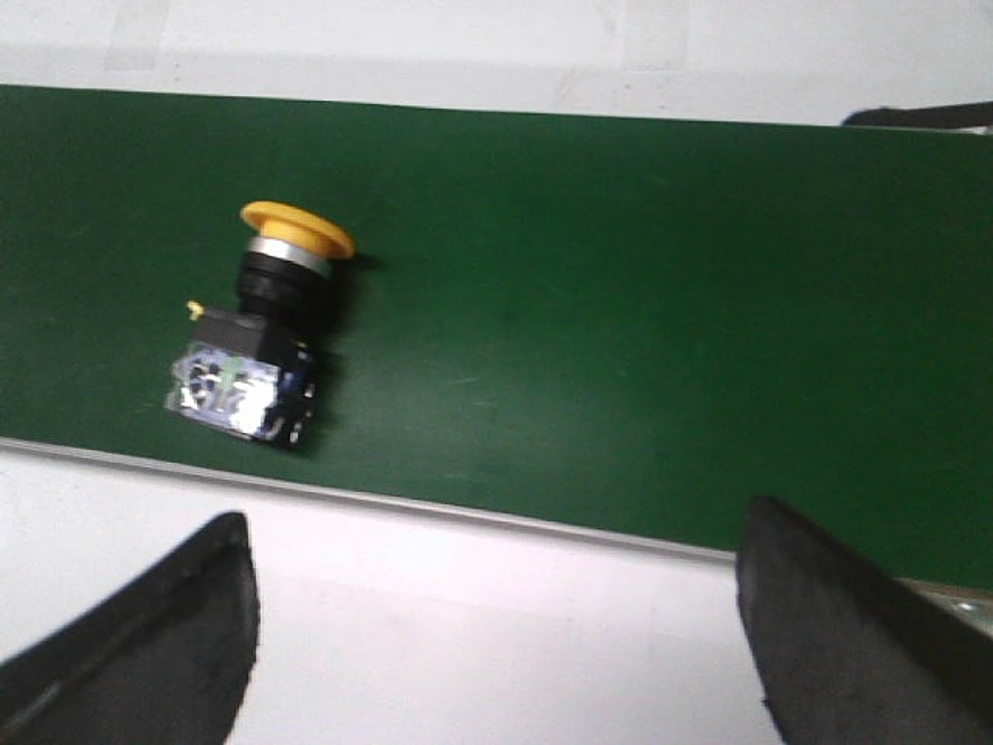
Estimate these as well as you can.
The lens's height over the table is 32cm.
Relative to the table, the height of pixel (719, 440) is 7cm.
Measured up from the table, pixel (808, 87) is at 0cm.
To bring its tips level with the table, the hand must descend 20cm.
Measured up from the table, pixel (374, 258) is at 6cm.
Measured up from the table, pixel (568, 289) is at 7cm.
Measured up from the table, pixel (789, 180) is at 7cm.
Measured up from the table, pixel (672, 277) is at 7cm.
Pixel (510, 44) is 0cm above the table.
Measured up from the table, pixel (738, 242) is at 7cm.
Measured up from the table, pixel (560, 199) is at 7cm.
